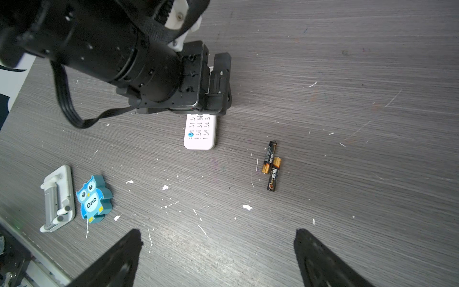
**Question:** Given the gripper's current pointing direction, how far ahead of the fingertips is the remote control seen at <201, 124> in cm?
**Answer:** 17 cm

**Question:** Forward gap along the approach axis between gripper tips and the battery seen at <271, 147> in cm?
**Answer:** 13 cm

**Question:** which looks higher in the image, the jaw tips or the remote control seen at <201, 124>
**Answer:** the remote control seen at <201, 124>

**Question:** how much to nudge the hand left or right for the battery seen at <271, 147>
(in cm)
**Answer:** 7 cm to the right

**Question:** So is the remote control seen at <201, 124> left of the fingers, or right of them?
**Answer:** left

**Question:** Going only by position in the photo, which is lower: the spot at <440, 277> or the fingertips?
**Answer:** the spot at <440, 277>

